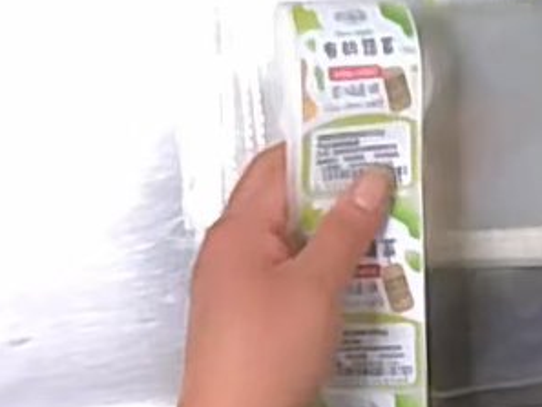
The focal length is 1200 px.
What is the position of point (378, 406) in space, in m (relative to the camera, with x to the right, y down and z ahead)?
(0.045, 0.085, 0.498)

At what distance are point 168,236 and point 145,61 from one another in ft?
0.276

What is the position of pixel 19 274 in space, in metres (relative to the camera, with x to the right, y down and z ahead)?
(-0.117, 0.033, 0.574)

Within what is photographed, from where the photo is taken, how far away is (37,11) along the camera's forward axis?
1.785 ft

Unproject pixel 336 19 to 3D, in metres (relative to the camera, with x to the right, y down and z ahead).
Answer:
(0.026, -0.072, 0.469)

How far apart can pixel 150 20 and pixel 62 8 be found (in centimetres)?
3.9

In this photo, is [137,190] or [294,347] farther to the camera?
[137,190]

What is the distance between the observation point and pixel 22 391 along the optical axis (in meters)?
0.582

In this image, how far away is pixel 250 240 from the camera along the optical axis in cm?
46.2

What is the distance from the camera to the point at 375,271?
487mm

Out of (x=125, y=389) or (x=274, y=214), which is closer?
(x=274, y=214)

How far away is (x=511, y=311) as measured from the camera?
0.545 meters

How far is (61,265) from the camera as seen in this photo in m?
0.573

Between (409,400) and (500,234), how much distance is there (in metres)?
0.090

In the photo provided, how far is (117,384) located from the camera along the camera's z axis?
58.3 cm

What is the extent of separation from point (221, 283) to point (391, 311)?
2.94 inches

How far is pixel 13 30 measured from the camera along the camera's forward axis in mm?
548

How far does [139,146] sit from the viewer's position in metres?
0.562

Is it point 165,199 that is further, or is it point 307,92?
point 165,199

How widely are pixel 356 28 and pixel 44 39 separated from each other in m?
0.156

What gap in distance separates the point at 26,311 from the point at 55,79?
110 millimetres
